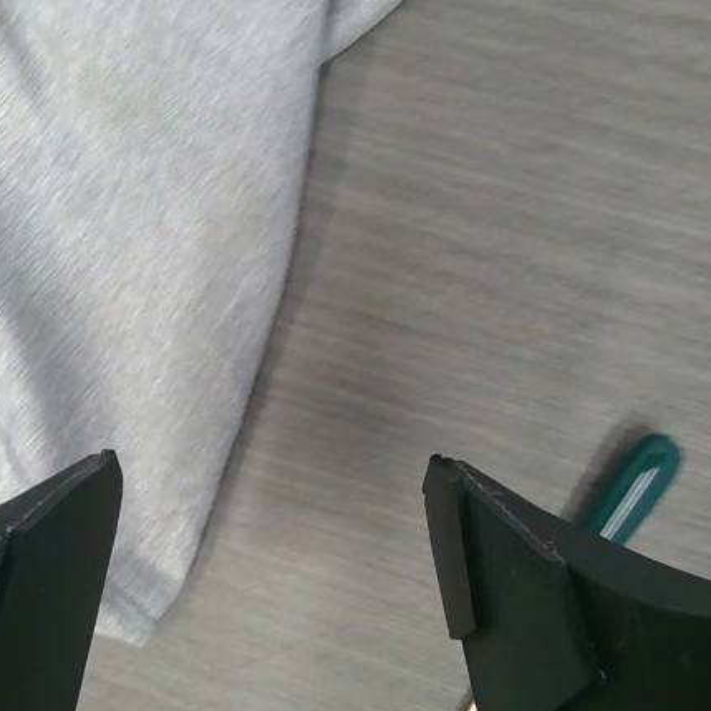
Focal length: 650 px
How far should the end effector advance along its axis to be level with the cloth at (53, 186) (inches)? Digits only. -> 5.0
I'm aiming for the spoon: left or right from here? -> right
How far does the arm still need to advance before the fingertips are even with the spoon (inches)? Digits only. -> 1.2
Compute the lateral displacement of the cloth from the center of the fingertips. (Unit: inches) Digits only. Use signs: + is right. -> -3.2
